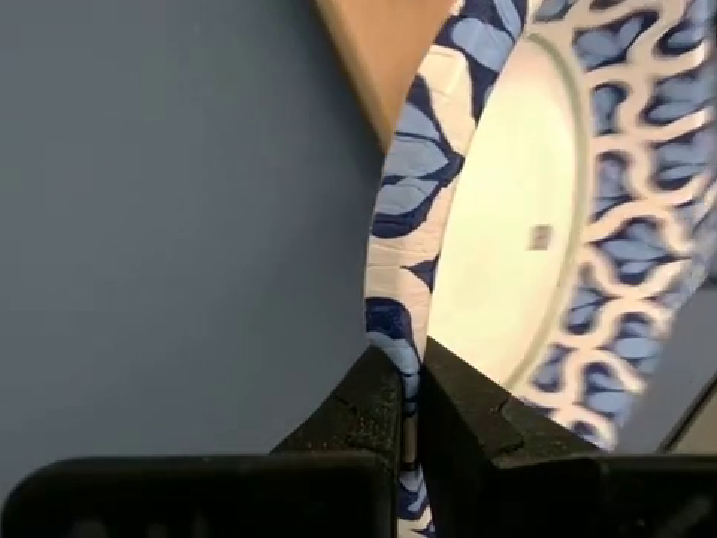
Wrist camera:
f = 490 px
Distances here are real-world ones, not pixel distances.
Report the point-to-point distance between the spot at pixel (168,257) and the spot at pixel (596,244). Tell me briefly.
It's about 19.7 cm.
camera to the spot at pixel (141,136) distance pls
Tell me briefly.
The spot at pixel (141,136) sits about 23.1 cm away.
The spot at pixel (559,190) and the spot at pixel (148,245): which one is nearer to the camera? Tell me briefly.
That would be the spot at pixel (559,190).
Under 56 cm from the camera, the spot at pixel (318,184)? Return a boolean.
true
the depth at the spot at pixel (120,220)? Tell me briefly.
22.6 cm.
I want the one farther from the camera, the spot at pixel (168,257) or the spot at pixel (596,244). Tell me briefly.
The spot at pixel (168,257) lies farther out.
